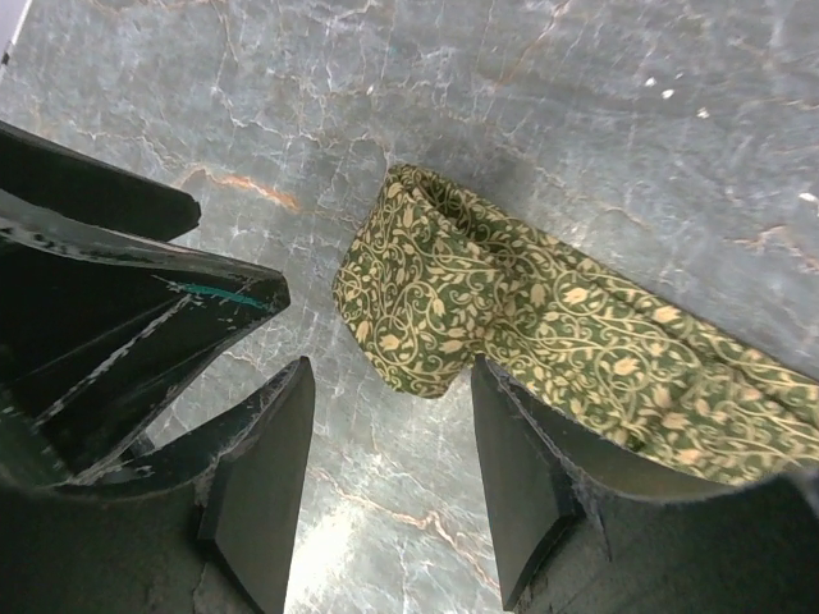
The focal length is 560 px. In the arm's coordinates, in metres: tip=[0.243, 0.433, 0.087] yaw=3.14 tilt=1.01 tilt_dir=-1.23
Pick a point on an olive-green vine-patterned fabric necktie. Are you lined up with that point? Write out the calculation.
Olive-green vine-patterned fabric necktie: at (458, 287)
Spot straight below the gripper: (442, 364)
Offset right in the picture ≈ 0.008 m
Offset up in the picture ≈ 0.024 m
Picture right, in the arm's axes = (cos(yaw), sin(yaw)) = (cos(3.14), sin(3.14)) = (-1.000, 0.002)
Picture up, in the arm's axes = (-sin(yaw), cos(yaw)) = (-0.002, -1.000)
Move = offset right * picture right + offset up * picture up = 0.008 * (-1.000, 0.002) + 0.024 * (-0.002, -1.000) = (-0.008, -0.024) m
Target = tip + move = (0.243, 0.433) + (-0.008, -0.024) = (0.235, 0.409) m
Length of the move = sqrt((-0.008)^2 + (-0.024)^2) = 0.025 m
Lined up (within 0.02 m)? 0.025 >= 0.02, so no
